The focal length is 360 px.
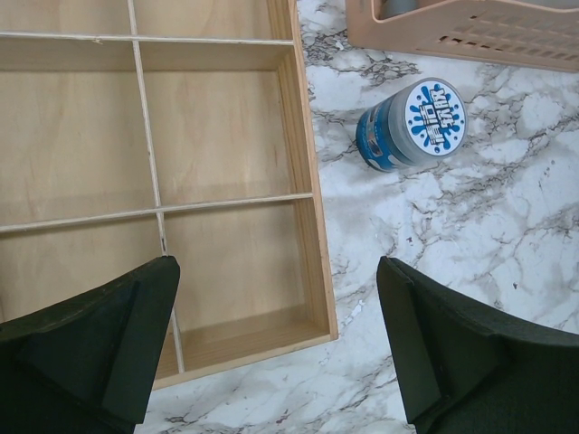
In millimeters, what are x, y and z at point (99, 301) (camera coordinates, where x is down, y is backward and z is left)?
(21, -93, 51)

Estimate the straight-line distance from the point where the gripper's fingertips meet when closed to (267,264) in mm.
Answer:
148

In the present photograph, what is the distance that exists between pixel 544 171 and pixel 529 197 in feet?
0.132

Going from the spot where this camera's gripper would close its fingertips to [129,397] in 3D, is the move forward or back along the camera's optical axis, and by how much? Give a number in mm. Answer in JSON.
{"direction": "back", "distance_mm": 45}

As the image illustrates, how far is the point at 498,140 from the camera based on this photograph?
0.389 m

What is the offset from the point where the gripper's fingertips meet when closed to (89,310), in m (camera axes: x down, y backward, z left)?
(0.003, 0.063, 0.043)

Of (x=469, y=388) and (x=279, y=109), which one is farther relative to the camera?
(x=279, y=109)

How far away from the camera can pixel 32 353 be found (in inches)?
2.56

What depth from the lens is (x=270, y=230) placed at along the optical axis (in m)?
0.296

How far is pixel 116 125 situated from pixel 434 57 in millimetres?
310

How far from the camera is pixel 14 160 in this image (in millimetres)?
236

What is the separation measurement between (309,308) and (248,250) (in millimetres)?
72

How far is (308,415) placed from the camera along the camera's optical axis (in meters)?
0.311

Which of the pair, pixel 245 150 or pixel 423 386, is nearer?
pixel 423 386

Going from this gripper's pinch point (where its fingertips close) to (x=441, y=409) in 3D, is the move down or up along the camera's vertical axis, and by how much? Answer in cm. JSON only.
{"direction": "down", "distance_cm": 2.8}

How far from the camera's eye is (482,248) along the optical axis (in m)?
0.380

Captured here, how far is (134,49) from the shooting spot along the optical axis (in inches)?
8.71

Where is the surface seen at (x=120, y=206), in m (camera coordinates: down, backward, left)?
(-0.011, -0.257, 0.125)

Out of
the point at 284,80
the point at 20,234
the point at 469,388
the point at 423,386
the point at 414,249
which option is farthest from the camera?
the point at 414,249

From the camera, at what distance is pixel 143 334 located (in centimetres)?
11.3

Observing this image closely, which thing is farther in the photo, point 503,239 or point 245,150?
point 503,239

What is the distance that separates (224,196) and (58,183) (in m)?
0.116

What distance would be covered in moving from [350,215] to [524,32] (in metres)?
0.235

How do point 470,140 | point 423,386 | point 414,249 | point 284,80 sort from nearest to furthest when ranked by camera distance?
1. point 423,386
2. point 284,80
3. point 414,249
4. point 470,140

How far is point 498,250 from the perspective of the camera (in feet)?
1.271

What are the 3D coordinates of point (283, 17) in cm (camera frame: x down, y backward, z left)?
(-15.6, -26.9, 0.7)

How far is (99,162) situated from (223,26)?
145mm
